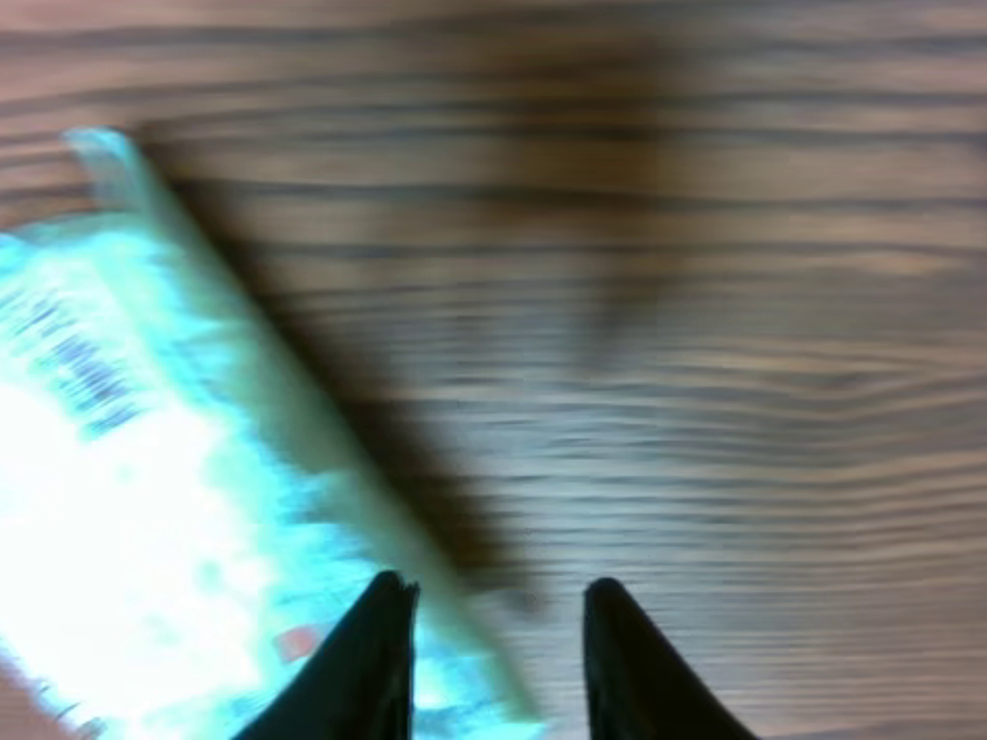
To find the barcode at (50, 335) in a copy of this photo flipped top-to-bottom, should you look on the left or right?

left

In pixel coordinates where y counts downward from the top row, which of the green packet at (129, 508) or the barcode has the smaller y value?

the barcode

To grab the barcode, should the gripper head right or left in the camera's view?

left

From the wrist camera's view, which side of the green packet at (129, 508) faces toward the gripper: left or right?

right

